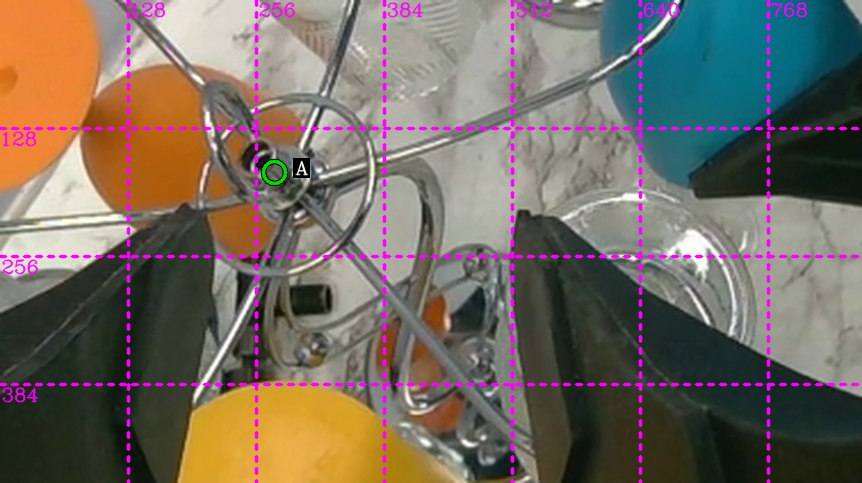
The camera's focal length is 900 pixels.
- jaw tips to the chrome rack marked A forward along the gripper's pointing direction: 6.7 cm
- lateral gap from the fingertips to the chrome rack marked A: left: 2.8 cm
